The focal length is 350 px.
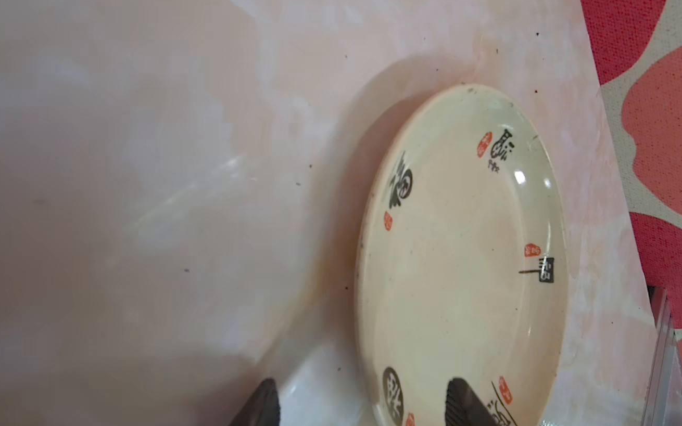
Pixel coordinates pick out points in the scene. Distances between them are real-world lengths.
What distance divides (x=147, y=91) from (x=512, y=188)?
16.7 cm

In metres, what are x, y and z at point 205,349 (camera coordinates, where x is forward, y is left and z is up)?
(0.094, 0.034, -0.032)

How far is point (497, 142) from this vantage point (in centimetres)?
16.6

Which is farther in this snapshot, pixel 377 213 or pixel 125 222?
pixel 377 213

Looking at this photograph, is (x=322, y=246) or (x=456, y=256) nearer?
(x=322, y=246)

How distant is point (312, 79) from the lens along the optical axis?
11.3cm

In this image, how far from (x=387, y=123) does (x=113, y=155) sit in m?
0.088

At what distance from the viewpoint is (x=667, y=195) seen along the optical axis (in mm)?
357

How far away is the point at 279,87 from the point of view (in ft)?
0.347

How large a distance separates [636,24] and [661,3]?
21 millimetres

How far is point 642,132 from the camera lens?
338mm

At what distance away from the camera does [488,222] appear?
0.170 m

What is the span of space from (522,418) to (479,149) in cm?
12.0

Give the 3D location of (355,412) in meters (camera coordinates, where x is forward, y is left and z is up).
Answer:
(0.123, -0.005, -0.063)

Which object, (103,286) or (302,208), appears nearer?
(103,286)

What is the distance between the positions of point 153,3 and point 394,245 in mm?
98

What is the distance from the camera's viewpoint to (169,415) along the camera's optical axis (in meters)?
0.089

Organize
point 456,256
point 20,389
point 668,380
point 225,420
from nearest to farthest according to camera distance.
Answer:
point 20,389 → point 225,420 → point 456,256 → point 668,380

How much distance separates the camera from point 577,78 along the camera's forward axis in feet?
0.830

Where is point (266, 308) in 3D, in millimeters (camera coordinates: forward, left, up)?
(103, 21, -25)

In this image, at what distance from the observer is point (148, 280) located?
86 mm

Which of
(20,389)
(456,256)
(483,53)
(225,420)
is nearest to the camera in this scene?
(20,389)

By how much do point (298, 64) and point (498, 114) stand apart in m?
0.099
